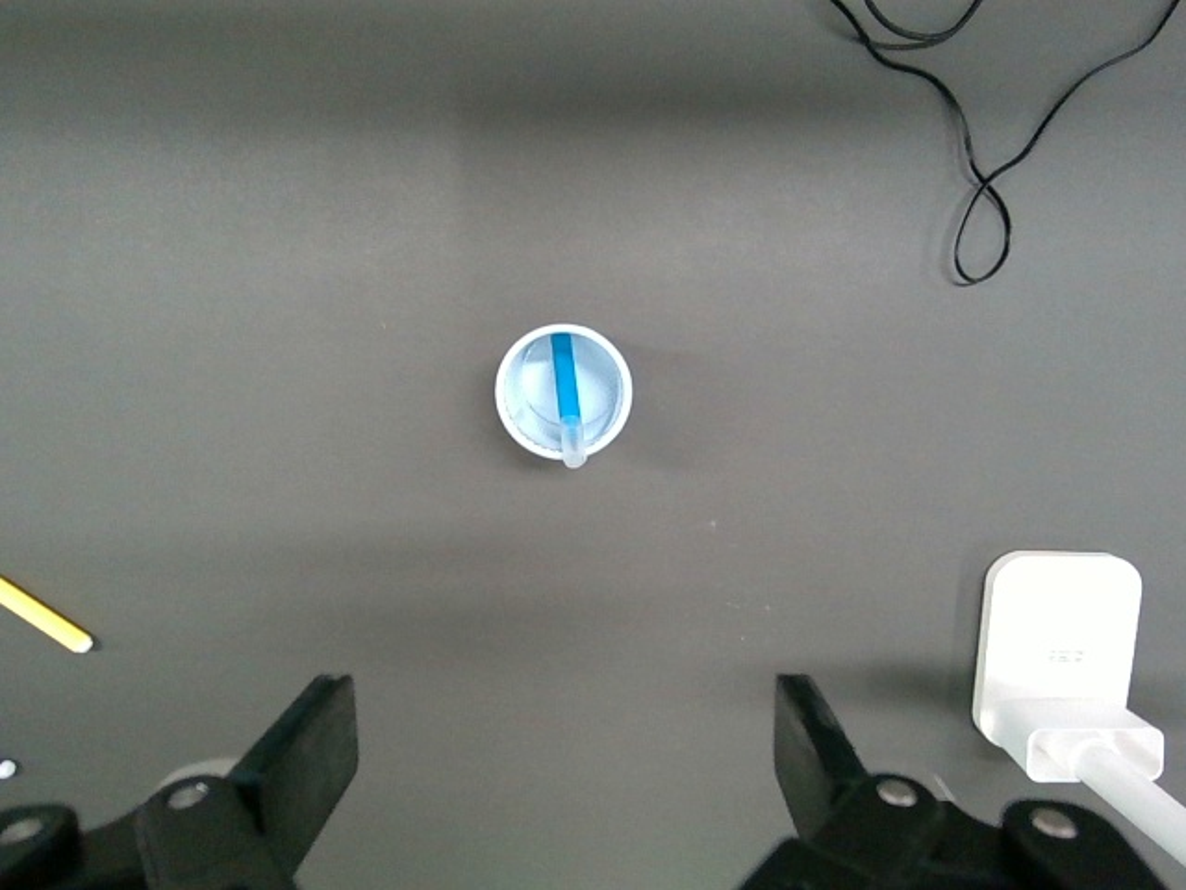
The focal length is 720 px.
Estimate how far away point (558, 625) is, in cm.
61.1
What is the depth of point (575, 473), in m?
0.59
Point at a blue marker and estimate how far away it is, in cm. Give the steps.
Location: (562, 342)
Opposite edges: (561, 333), (575, 468)
Size in the image = √((575 - 561)² + (468 - 333)²) = 136 px
Actual size ≈ 9.9 cm
Distance from the camera = focal length × actual size / size in the image = 720 × 9.9 / 136 = 52.4 cm
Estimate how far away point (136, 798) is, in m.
0.65
